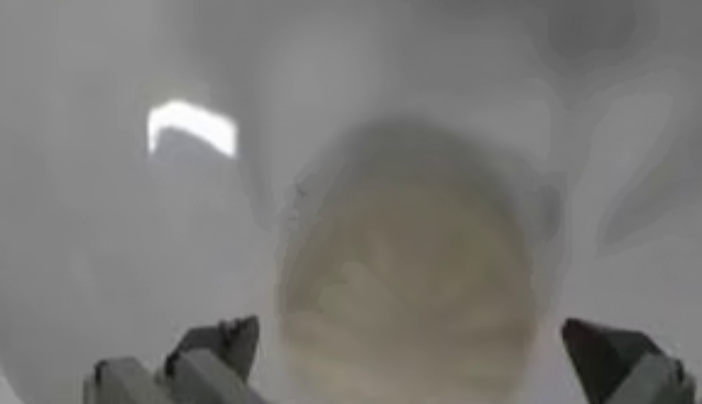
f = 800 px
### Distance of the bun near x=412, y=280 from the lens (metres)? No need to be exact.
0.26 m.

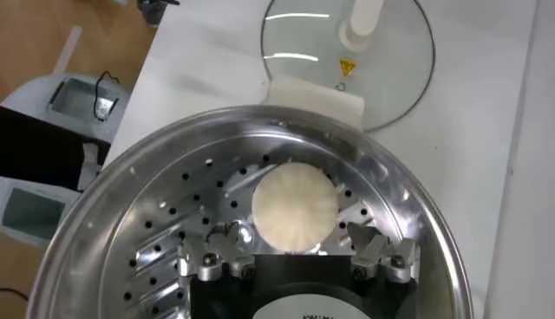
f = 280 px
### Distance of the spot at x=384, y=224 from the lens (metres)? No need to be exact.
0.27 m.

